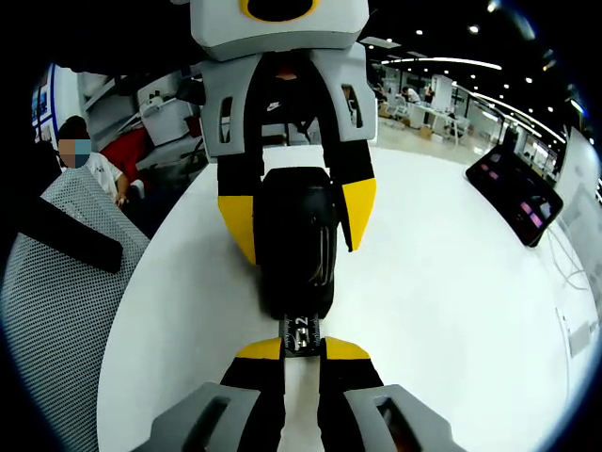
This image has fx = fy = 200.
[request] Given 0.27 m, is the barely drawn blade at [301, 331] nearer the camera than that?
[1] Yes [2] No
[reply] [1]
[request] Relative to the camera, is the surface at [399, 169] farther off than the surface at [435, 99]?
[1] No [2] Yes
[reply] [1]
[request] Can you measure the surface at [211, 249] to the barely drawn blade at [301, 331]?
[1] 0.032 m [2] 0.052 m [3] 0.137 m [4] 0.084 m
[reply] [3]
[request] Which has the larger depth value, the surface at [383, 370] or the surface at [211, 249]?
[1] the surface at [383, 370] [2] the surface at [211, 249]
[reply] [2]
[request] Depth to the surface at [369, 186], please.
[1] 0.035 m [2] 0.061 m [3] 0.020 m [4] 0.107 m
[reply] [4]
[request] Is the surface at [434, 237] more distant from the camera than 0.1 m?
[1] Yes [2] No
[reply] [1]
